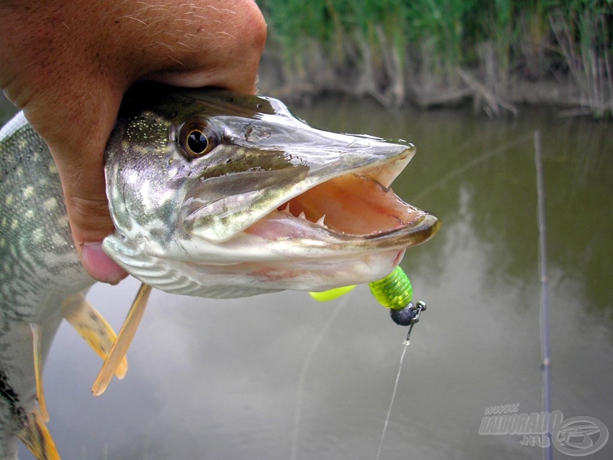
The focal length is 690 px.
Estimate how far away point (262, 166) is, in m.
0.206
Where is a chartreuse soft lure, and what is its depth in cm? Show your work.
Location: (386, 297)
Opposite edges: (310, 293), (424, 303)
Apparent size = sqrt((424 - 310)^2 + (303 - 293)^2) = 114 px
Real size: about 4.6 cm
Depth = focal length * real size / apparent size = 690 * 4.6 / 114 = 27.8 cm
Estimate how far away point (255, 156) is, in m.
0.211
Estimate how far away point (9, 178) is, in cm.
28.5
